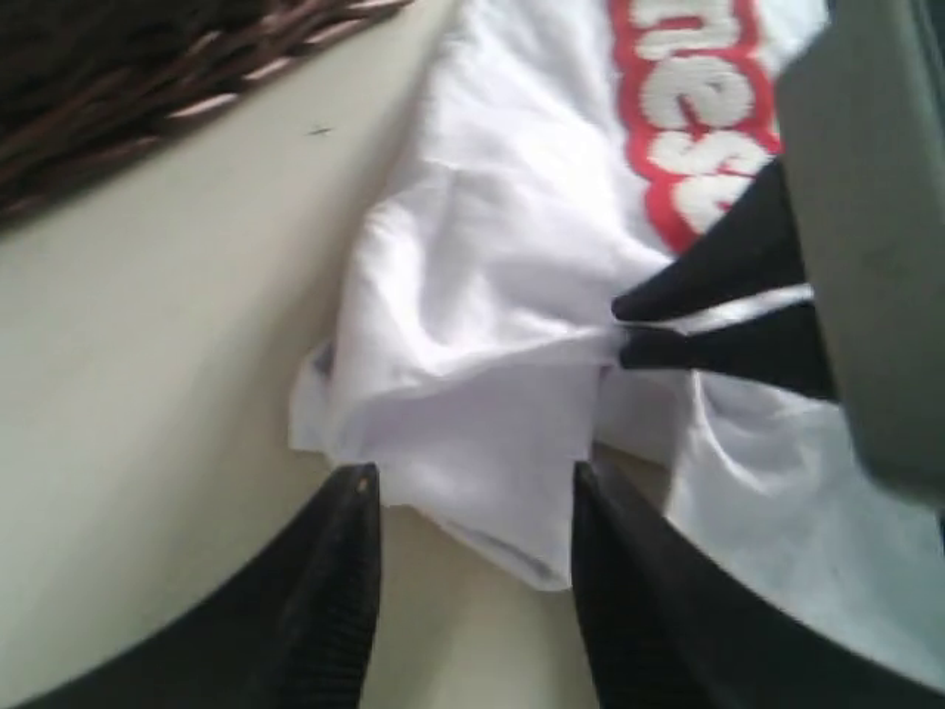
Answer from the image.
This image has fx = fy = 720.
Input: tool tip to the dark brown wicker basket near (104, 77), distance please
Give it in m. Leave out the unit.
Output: 0.194
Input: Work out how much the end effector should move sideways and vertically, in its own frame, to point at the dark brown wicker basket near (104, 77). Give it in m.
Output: 0.116 left, 0.063 up
